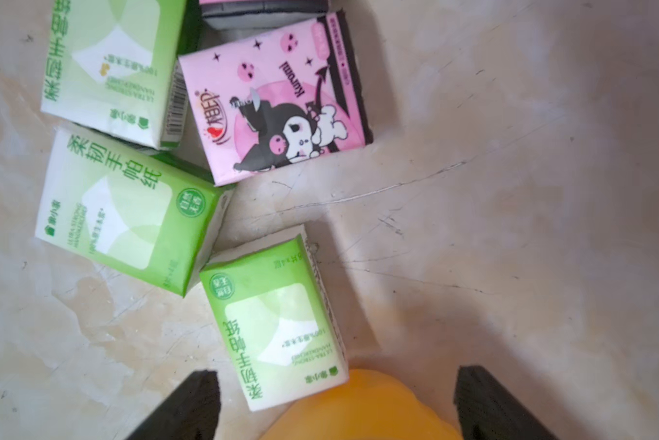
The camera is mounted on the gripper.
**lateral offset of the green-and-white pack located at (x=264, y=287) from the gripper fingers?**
0.032 m left

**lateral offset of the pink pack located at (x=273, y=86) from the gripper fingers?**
0.026 m left

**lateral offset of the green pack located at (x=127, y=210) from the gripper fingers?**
0.094 m left

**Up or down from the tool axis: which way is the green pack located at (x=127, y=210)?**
Up

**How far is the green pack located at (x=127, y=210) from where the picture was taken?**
About 0.148 m

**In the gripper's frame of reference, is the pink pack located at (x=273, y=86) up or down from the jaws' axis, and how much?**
0.070 m up

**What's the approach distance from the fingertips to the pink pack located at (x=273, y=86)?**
About 0.082 m

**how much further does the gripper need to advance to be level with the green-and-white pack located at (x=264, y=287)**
About 0.058 m

